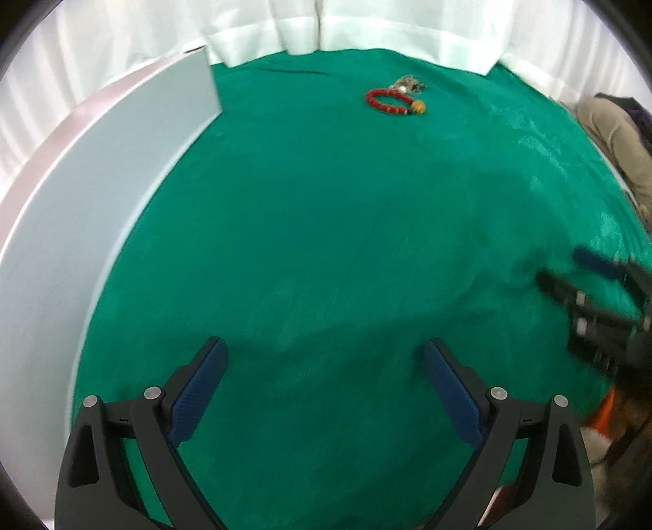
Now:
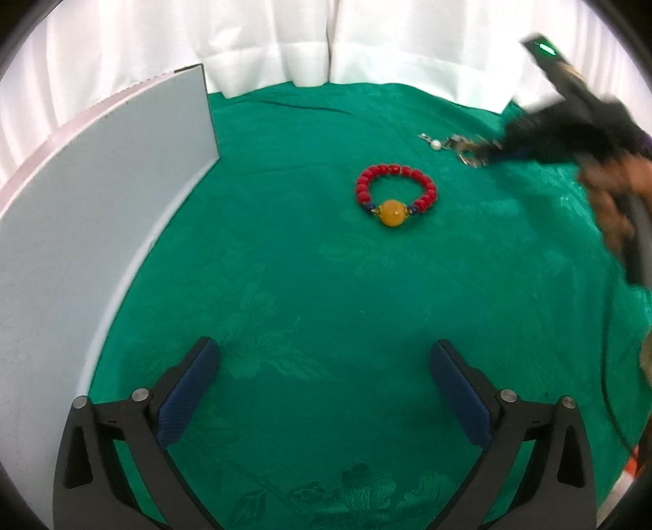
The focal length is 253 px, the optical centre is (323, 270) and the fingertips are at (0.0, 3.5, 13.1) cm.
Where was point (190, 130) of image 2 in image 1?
[198, 92]
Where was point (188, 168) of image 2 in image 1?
[193, 122]
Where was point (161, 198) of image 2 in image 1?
[167, 151]
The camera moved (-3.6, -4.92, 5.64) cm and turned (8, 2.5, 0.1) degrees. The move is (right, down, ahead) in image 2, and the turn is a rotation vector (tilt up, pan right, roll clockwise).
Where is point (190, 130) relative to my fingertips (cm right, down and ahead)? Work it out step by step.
Same point in image 1: (198, 92)
Lens distortion: too large to triangulate
Estimated depth ≈ 15.2 cm
Right of the camera ≈ -10.3 cm
Down from the camera ≈ -10.8 cm
From the fingertips = (right, down, depth) − fingertips = (-10.3, -10.8, 15.2) − (0.0, 3.5, 13.1) = (-10.3, -14.3, 2.1) cm
Would the fingertips close on that exact spot? no
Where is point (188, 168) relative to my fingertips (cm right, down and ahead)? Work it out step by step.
Same point in image 1: (193, 122)
Lens distortion: too large to triangulate
Estimated depth ≈ 16.4 cm
Right of the camera ≈ -10.5 cm
Down from the camera ≈ -7.9 cm
From the fingertips = (right, down, depth) − fingertips = (-10.5, -7.9, 16.4) − (0.0, 3.5, 13.1) = (-10.5, -11.4, 3.3) cm
Would the fingertips close on that exact spot? no
